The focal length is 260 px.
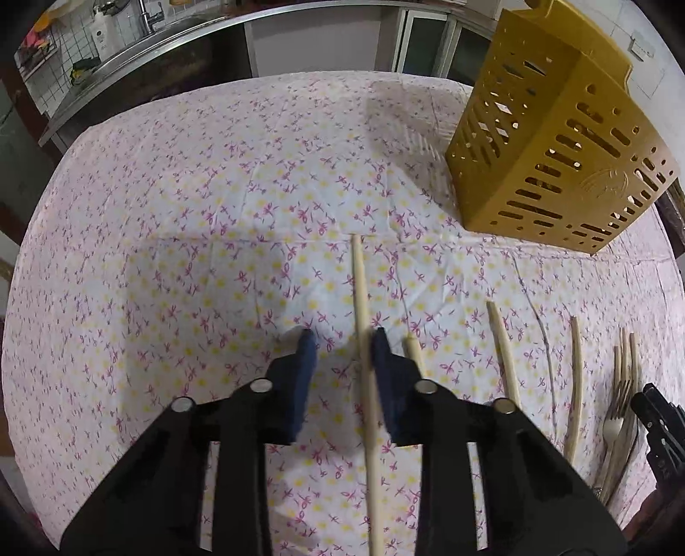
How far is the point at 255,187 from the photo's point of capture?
0.15 meters

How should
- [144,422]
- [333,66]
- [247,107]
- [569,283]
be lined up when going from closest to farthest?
[144,422], [569,283], [247,107], [333,66]

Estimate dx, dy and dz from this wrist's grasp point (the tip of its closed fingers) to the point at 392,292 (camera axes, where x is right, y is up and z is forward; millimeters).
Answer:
(26, 25, 3)

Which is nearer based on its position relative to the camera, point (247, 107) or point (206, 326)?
point (206, 326)

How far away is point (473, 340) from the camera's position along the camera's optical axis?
126mm

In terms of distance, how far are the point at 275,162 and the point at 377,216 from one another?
0.256 feet

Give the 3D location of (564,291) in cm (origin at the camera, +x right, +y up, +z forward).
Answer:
(16.0, -1.4, 14.0)

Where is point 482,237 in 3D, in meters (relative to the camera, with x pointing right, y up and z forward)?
(0.090, 0.023, 0.152)

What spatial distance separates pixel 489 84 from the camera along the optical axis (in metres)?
0.11

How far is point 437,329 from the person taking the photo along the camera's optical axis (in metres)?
0.13

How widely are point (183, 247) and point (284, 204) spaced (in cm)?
6.7

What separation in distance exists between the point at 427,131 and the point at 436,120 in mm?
22

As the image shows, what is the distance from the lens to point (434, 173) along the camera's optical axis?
167mm

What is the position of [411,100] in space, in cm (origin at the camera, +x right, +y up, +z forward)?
(6.4, 16.0, 20.2)

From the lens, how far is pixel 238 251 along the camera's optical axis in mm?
136

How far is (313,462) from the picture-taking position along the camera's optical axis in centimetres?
10.0

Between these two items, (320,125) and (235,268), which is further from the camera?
(320,125)

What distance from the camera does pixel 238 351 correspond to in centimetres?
11.8

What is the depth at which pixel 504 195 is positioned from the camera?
0.396 feet

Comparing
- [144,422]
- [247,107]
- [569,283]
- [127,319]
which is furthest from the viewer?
[247,107]

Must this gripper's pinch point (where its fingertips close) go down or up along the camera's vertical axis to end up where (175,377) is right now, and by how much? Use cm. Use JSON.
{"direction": "down", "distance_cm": 1.9}

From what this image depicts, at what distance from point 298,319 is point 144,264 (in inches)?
4.14

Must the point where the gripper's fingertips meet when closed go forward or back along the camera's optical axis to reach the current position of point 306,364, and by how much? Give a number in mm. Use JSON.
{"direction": "back", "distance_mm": 36}

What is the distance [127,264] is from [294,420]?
5.83 inches

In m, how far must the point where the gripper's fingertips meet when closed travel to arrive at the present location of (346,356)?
0.01

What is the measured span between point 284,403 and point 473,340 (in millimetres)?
104
